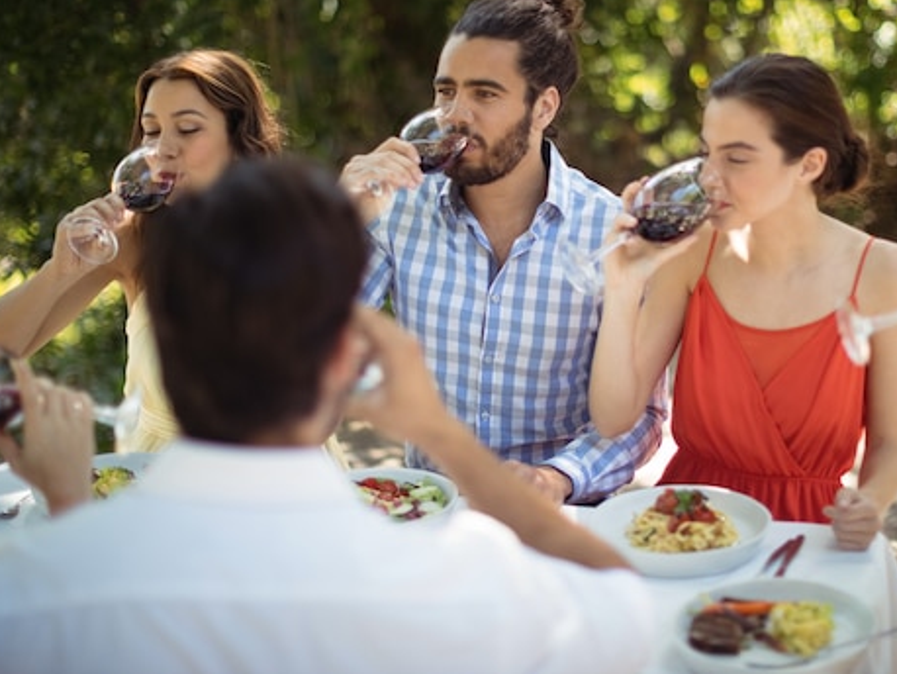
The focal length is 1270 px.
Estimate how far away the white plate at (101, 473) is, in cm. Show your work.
Edges: (21, 520), (151, 453)
True size across the view: about 31.0 cm
Size in the image = sqrt((151 - 21)^2 + (520 - 453)^2) = 146 px
Depth = focal length * true size / size in the image = 1270 * 31.0 / 146 = 269.7 cm
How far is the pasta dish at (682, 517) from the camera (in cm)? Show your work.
Edges: (625, 531), (737, 531)
True size across the view: about 19.8 cm
Size in the image = 737 - 625 = 112 px
Depth = focal length * true size / size in the image = 1270 * 19.8 / 112 = 224.5 cm
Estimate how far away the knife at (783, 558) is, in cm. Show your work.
Edges: (800, 533), (772, 576)
True size across the view: about 8.9 cm
Size in the image = sqrt((800 - 772)^2 + (576 - 533)^2) = 51 px
Depth = focal length * true size / size in the image = 1270 * 8.9 / 51 = 221.6 cm
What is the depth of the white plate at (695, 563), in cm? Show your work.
Edges: (583, 522), (771, 522)
True size across the view: about 34.2 cm
Size in the image = 771 - 583 = 188 px
Depth = focal length * true size / size in the image = 1270 * 34.2 / 188 = 231.0 cm
